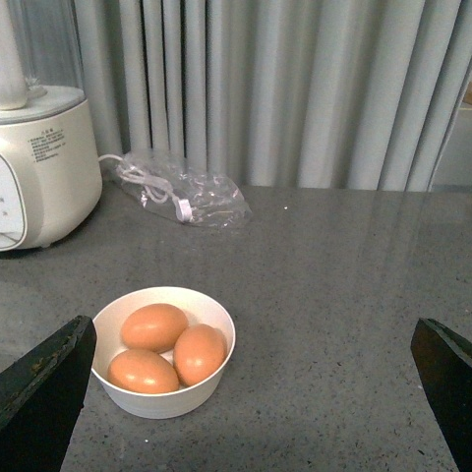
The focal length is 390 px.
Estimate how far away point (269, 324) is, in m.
0.387
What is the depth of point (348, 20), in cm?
55.2
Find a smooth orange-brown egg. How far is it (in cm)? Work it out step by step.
Pixel: (139, 371)
Endpoints: (107, 371), (175, 371)
Size in the image = 175 - 107 = 68 px
Real size ~ 5.1 cm
Depth = focal length * real size / size in the image = 390 * 5.1 / 68 = 29.2 cm
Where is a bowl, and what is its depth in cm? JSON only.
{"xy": [202, 309], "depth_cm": 35.3}
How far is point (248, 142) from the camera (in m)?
0.695
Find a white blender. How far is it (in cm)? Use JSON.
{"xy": [1, 171], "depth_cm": 40.2}
